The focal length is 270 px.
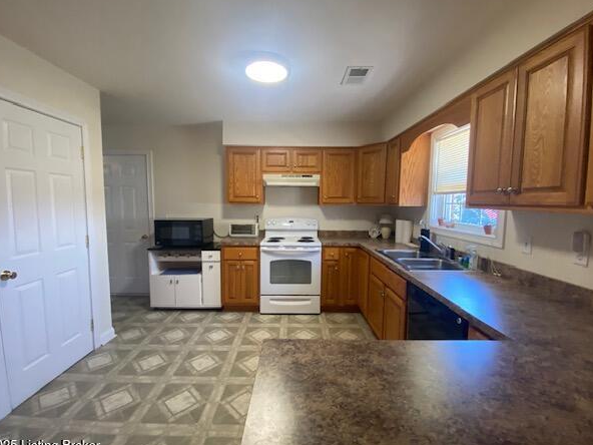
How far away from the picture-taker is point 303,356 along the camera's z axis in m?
0.87

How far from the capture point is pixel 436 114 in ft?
7.31

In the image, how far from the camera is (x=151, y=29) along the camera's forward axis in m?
1.64

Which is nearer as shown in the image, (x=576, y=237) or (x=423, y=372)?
(x=423, y=372)

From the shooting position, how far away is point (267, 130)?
3.48 meters

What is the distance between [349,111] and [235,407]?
3.05 m

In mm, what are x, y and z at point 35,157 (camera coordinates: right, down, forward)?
(-1872, -462, 1890)

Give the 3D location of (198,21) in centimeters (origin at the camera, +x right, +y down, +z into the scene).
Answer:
(-57, -117, 156)

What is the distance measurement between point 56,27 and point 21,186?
105 cm

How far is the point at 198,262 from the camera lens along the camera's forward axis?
349 centimetres

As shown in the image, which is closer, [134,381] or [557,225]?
[557,225]

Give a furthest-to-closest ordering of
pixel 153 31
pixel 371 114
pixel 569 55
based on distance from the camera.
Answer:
1. pixel 371 114
2. pixel 153 31
3. pixel 569 55

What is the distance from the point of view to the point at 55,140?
2.05 metres

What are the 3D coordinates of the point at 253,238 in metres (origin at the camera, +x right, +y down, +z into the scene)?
(-0.59, 0.22, 3.68)

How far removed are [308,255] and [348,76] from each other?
6.32ft

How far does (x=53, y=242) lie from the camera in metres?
2.03

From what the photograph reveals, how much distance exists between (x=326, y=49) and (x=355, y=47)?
7.7 inches

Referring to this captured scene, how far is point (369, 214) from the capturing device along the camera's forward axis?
12.7 ft

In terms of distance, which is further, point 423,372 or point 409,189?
point 409,189

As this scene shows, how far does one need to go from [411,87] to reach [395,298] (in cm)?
188

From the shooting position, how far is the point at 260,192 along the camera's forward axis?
3.53 meters

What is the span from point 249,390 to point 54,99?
269 cm

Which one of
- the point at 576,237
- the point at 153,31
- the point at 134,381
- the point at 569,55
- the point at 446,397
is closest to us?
the point at 446,397
